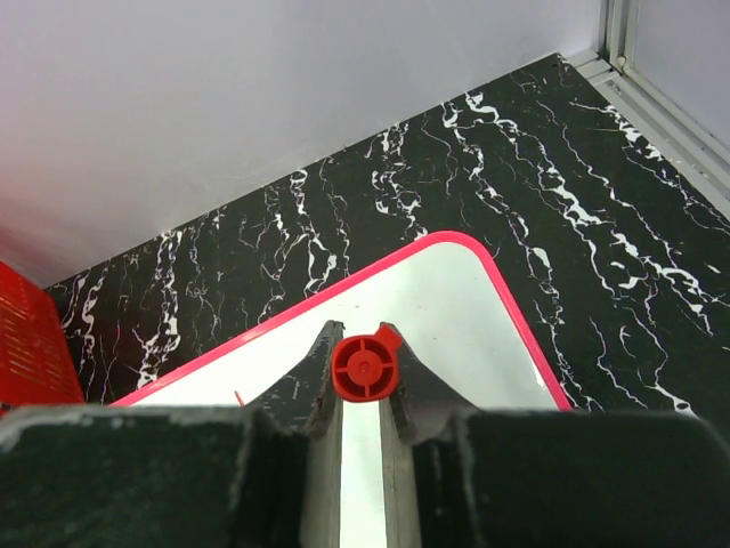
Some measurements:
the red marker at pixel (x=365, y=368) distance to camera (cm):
10
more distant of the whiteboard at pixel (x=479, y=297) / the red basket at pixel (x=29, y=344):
red basket
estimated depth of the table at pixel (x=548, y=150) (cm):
49
